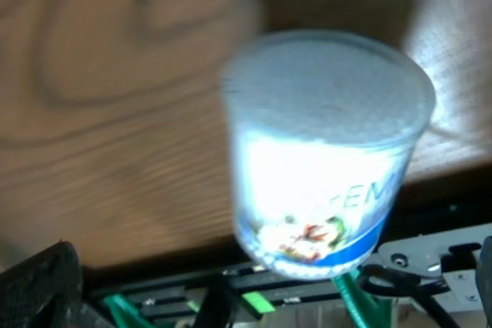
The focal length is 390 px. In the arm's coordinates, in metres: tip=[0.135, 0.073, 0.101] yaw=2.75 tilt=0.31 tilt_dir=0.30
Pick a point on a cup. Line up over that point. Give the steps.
Cup: at (319, 145)
Where the gripper would land: (304, 163)
Gap right in the image: about 0.005 m
Gap up in the image: about 0.007 m
Image right, in the arm's axes = (cos(yaw), sin(yaw)) = (cos(2.75), sin(2.75)) = (-0.924, 0.382)
Image up, in the arm's axes = (-sin(yaw), cos(yaw)) = (-0.382, -0.924)
Move = gap right * image right + gap up * image up = 0.005 * (-0.924, 0.382) + 0.007 * (-0.382, -0.924) = (-0.007, -0.005) m
Target = tip + move = (0.135, 0.073) + (-0.007, -0.005) = (0.128, 0.068) m
Length of the move = sqrt((-0.007)^2 + (-0.005)^2) = 0.009 m
Already lined up (within 0.02 m)? 0.009 < 0.02, so yes
